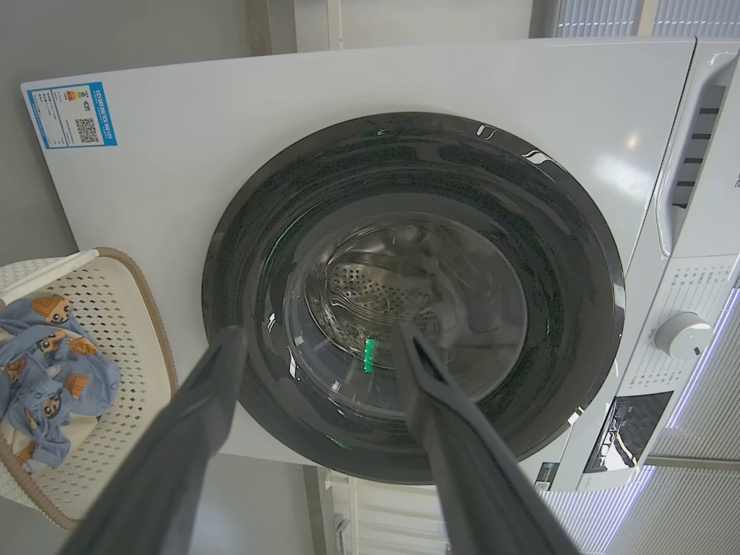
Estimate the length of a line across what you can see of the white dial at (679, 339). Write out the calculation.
Actual span ≈ 4.9 cm
Opposite edges: (668, 354), (699, 316)
Apparent span = sqrt((699 - 668)^2 + (354 - 316)^2) = 49 px
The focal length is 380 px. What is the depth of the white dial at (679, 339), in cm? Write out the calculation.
Distance from the camera = focal length * actual span / apparent span = 380 * 4.9 / 49 = 38.0 cm
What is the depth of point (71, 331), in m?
0.424
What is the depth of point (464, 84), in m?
0.285
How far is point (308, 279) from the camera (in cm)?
44.9
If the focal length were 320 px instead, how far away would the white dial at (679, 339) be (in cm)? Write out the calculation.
Distance from the camera = focal length * actual span / apparent span = 320 * 4.9 / 49 = 32.0 cm
